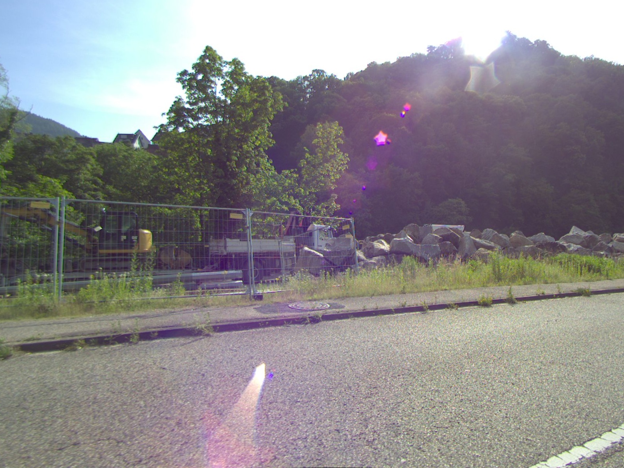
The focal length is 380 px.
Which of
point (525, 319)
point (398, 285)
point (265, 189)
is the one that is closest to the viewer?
point (525, 319)

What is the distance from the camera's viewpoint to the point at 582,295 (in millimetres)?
9399

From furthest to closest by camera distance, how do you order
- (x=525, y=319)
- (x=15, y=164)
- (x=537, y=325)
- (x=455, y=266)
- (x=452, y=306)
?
1. (x=15, y=164)
2. (x=455, y=266)
3. (x=452, y=306)
4. (x=525, y=319)
5. (x=537, y=325)

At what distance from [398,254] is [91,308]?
31.8 feet

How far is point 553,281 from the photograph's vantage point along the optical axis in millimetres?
11422

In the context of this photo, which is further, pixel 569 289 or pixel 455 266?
pixel 455 266

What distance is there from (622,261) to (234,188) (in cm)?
2206

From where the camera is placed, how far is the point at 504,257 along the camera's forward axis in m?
13.2

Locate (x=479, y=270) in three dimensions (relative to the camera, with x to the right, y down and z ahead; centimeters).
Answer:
(551, 116, 1234)

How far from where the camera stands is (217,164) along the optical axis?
1101 inches

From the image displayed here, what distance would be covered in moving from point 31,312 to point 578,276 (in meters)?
15.0

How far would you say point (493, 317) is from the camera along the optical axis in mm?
6916

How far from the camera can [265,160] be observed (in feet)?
97.8

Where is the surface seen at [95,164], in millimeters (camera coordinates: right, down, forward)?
(-32127, -9977, 59336)

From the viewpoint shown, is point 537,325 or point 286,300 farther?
point 286,300

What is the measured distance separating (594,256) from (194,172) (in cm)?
2697

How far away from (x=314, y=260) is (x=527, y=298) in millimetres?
6992

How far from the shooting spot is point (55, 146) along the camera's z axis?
5704cm

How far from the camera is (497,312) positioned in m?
7.29

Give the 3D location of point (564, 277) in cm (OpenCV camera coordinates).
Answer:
(844, 138, 1235)

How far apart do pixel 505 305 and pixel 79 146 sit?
64.7m

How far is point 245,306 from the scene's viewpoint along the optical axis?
718 cm

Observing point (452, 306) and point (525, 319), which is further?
point (452, 306)
